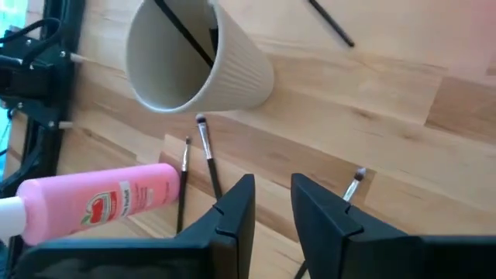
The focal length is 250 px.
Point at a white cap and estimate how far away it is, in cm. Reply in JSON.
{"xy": [12, 209], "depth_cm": 16.9}
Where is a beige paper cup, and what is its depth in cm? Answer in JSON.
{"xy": [178, 86], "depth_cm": 19.6}
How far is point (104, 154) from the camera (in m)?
0.361
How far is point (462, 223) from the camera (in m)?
0.177
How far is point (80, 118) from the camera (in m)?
0.386
